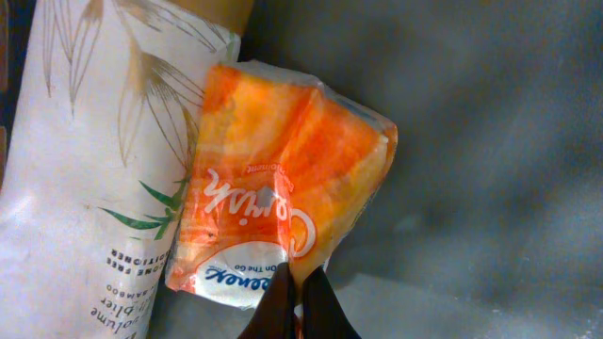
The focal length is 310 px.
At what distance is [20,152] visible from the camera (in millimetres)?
85

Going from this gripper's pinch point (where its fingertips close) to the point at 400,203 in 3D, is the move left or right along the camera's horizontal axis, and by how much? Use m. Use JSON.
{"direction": "right", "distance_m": 0.031}

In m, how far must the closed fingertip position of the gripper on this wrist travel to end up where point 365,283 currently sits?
0.023

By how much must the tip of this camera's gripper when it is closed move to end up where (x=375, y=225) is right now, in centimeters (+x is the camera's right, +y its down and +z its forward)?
(2.4, -1.6, 0.3)

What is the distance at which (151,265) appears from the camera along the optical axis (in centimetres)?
9.2

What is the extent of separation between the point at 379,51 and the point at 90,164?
85mm

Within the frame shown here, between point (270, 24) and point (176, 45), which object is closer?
point (176, 45)

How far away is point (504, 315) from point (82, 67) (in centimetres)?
13.4

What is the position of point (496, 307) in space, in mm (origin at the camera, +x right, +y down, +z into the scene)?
(58, 41, 90)

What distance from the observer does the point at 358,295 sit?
4.09 inches

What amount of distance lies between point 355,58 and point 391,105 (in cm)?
1.8

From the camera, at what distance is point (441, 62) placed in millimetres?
83

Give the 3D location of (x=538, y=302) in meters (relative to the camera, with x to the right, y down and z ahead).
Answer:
(0.067, 0.038, 0.086)

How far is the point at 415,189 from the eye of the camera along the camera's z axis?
0.299 ft

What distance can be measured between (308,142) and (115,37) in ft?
0.174

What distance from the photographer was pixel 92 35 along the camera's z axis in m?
0.072

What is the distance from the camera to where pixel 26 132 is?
0.083 meters

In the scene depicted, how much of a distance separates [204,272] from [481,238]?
0.084 m

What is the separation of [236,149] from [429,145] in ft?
0.179

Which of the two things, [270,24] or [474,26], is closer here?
[474,26]

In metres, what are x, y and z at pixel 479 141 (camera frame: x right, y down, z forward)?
(0.049, -0.008, 0.084)

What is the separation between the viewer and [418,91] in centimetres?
8.6

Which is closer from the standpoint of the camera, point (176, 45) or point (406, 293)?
point (176, 45)

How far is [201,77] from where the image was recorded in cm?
8.1
